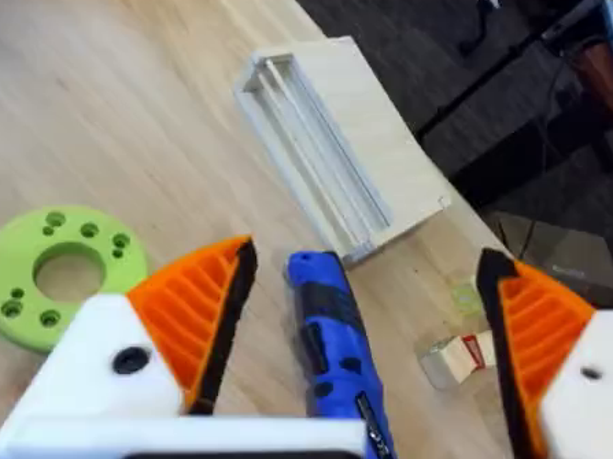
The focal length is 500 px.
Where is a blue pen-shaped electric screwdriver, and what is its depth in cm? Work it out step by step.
Position in the image: (347, 388)
Edges: (314, 376), (371, 362)
Size in pixels = √((371 − 314)² + (376 − 362)²) = 59 px
Physical size ≈ 4.1 cm
Distance from the camera = focal length × physical size ÷ size in pixels = 500 × 4.1 ÷ 59 = 34.7 cm
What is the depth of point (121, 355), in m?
0.149
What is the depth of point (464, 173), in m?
1.597
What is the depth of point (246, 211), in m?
0.396
